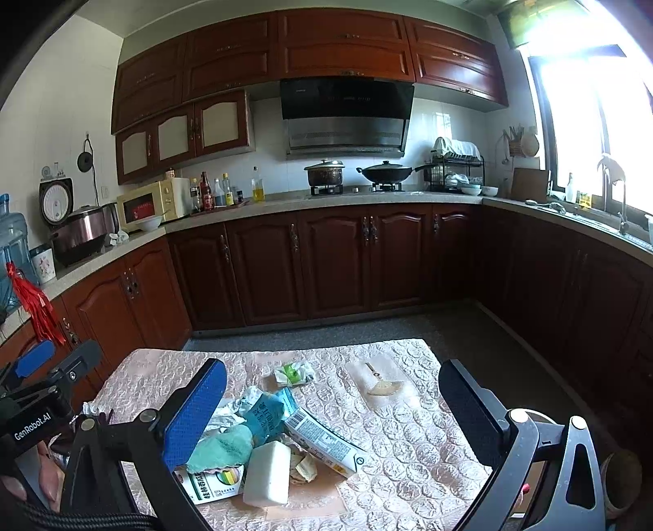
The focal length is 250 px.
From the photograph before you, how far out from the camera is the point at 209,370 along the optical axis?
9.7 cm

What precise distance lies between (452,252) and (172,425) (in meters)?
1.721

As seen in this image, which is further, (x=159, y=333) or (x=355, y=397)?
(x=159, y=333)

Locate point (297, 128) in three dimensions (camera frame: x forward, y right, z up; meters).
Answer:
(1.494, -0.210, 1.134)

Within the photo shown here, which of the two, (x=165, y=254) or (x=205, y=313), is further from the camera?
(x=205, y=313)

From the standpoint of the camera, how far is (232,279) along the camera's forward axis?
4.653 ft

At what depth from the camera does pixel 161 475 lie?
0.143 ft

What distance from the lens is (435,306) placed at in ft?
5.545

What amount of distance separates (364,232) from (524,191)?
1425 mm

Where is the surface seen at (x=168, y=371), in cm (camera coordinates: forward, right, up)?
(51.2, -39.5, -20.0)

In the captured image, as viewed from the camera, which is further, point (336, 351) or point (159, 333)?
point (159, 333)

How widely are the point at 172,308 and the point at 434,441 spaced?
4.742 ft

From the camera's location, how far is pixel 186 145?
4.234 ft

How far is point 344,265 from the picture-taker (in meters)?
1.469

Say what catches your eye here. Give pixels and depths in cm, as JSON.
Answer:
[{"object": "green cloth", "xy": [222, 449], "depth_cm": 27.0}, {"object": "small green-and-white wrapper", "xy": [294, 373], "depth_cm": 48.6}, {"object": "blue packet", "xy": [265, 413], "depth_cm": 37.1}, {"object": "white foam block", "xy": [267, 474], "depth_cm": 24.1}, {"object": "fan-shaped scrap", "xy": [383, 387], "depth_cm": 44.8}]

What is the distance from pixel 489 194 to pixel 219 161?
2055mm

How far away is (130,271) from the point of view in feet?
3.007

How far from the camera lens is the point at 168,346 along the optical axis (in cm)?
118.7
